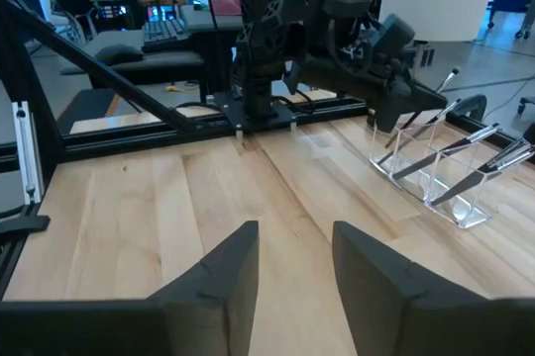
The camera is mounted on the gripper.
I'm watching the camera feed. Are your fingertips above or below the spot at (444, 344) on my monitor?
above
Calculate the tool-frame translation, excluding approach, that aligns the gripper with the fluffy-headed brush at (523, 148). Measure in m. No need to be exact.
right by 0.27m, down by 0.03m
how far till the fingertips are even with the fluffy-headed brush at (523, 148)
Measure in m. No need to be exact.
0.24m
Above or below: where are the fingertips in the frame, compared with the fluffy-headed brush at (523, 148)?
below
